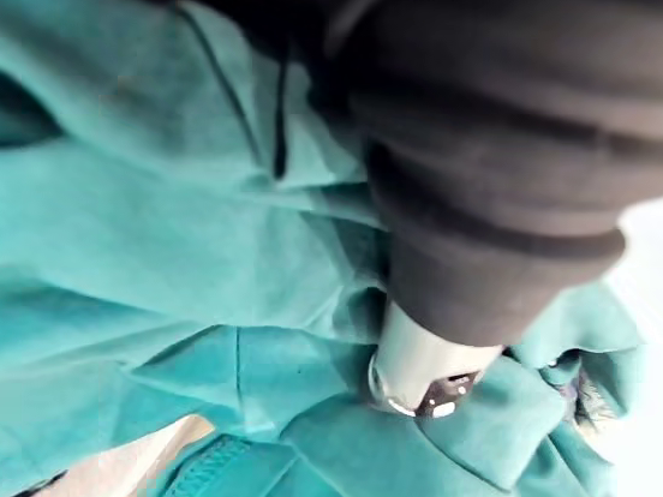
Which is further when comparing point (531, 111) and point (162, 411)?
point (162, 411)

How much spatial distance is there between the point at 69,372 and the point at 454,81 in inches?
4.96

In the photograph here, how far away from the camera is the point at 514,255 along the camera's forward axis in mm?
71

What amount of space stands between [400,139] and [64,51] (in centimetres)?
7.9

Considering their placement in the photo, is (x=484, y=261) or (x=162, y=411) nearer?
(x=484, y=261)

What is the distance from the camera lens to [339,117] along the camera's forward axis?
0.092 m

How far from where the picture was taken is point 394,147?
0.239 ft

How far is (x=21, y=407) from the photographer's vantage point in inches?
4.26

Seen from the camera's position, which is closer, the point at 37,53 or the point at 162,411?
the point at 37,53

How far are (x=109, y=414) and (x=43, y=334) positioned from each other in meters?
0.040

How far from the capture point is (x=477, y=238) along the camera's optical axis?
7.1cm

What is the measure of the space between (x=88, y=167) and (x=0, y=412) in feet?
0.260

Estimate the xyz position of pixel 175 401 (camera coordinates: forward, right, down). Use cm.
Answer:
(11.3, -4.9, 4.8)

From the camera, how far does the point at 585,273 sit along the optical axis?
74 millimetres

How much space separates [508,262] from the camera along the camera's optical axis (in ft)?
0.237

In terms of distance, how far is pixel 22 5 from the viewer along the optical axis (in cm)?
7.6

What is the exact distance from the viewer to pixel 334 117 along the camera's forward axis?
0.093 meters

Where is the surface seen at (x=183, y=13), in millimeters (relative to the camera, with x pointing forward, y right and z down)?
(90, -36, -57)

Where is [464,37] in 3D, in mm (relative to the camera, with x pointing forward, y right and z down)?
(71, 26, -41)

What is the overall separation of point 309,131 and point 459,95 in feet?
0.119
